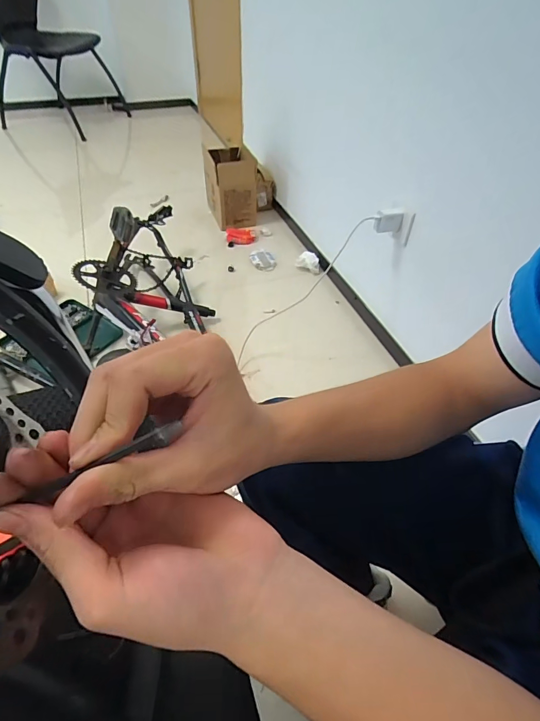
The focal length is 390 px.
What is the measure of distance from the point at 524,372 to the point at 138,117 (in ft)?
9.263

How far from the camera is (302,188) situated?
65.00 inches

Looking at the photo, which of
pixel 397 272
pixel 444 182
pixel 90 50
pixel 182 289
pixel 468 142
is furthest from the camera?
pixel 90 50

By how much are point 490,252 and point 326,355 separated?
18.74 inches

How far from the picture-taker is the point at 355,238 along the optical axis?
0.968m

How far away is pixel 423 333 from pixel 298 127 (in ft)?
2.545

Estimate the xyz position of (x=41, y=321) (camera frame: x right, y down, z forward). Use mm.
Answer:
(-199, -34, 342)

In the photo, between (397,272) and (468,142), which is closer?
(468,142)

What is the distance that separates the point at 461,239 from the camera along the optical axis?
0.940 m

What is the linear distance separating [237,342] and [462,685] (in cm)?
102.4

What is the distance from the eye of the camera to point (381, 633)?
0.192 meters

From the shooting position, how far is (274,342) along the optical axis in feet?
3.608

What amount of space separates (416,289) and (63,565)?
3.479 ft

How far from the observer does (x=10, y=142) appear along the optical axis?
88.96 inches

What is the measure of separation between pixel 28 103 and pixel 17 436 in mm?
2791

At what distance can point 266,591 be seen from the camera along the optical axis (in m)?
0.180

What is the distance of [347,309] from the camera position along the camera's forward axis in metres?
1.243

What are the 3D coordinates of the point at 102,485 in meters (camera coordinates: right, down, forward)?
(-0.066, 0.050, 0.156)

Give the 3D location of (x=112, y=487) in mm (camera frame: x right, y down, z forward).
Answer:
(-64, 51, 159)

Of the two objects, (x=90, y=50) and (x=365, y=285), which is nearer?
(x=365, y=285)

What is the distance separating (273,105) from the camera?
1.110 meters

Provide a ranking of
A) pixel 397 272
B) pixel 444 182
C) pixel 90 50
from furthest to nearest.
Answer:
pixel 90 50 → pixel 397 272 → pixel 444 182

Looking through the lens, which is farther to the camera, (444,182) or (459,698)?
(444,182)
